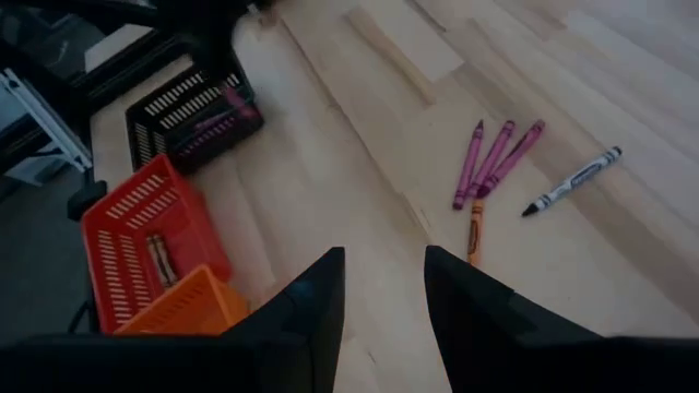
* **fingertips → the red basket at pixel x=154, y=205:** 14.6 inches
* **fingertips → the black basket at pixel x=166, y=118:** 17.4 inches
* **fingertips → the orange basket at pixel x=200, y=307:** 10.6 inches
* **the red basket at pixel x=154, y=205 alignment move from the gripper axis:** 9.2 inches to the left, 3.6 inches down
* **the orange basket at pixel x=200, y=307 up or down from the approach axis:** down
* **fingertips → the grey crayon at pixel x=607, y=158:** 10.6 inches
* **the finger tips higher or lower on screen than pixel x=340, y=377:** higher
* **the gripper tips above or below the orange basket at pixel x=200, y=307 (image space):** above
